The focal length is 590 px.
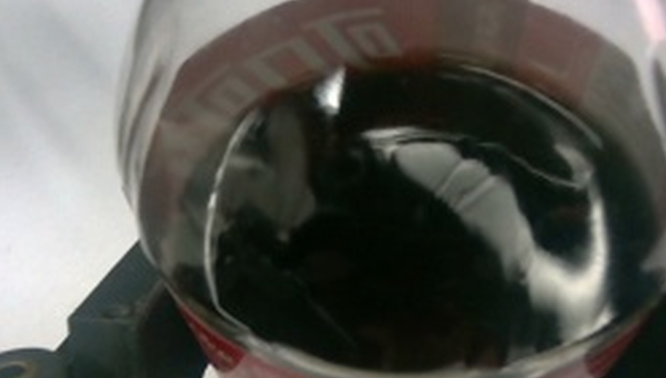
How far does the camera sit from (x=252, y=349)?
0.196 ft

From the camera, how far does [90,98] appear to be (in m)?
0.293

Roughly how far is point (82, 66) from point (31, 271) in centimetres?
12.8

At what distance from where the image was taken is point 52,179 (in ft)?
0.843

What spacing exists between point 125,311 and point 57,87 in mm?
263

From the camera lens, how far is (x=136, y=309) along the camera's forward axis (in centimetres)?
7.3

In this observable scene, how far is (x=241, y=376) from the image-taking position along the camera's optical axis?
67 mm

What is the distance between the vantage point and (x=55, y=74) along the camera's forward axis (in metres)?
0.307

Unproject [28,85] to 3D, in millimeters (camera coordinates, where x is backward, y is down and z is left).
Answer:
(-301, -52, 154)

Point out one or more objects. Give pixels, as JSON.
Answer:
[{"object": "bottle", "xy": [421, 228]}]

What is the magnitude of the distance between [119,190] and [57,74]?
0.318 ft

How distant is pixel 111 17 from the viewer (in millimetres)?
339

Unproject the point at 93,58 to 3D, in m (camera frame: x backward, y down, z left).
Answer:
(-0.314, -0.069, 0.126)

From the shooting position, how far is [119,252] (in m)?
0.229
